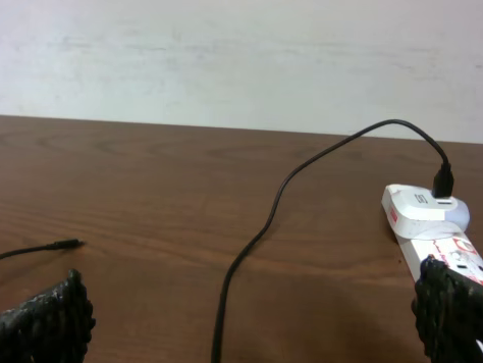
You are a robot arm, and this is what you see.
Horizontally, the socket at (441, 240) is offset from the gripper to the right.
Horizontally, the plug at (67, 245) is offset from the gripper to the left.
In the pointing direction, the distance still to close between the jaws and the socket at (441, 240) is 19.5 centimetres.
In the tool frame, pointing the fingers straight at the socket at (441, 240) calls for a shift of 18.9 centimetres right and 11.2 centimetres down.
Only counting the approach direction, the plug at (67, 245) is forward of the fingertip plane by 21.5 centimetres.
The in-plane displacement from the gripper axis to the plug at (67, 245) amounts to 18.8 centimetres left and 13.4 centimetres down.
